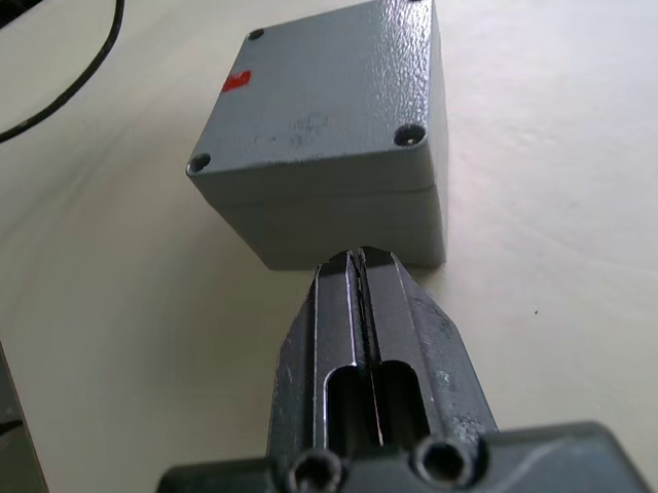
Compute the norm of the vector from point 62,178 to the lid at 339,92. 8.5 in
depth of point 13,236 9.0 in
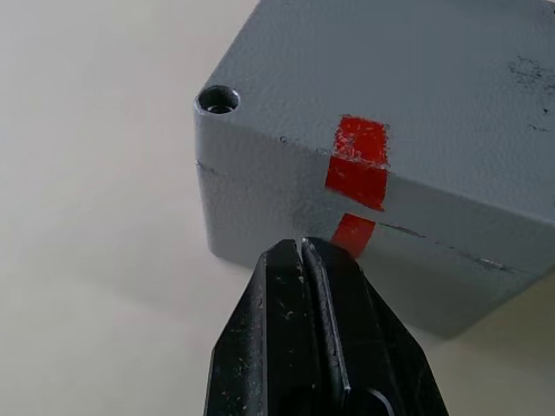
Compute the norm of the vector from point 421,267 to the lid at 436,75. 1.6 in
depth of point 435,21 4.1 in
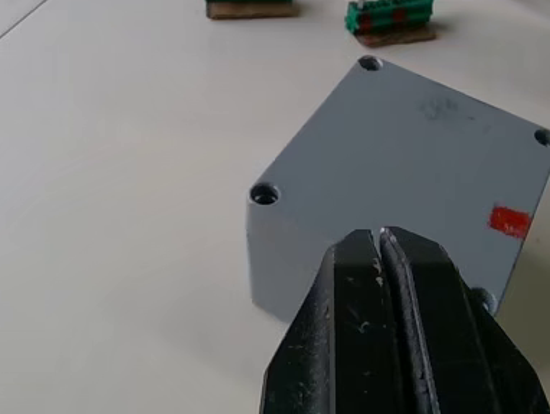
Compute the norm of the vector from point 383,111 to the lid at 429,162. 0.9 in
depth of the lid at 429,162 6.3 in
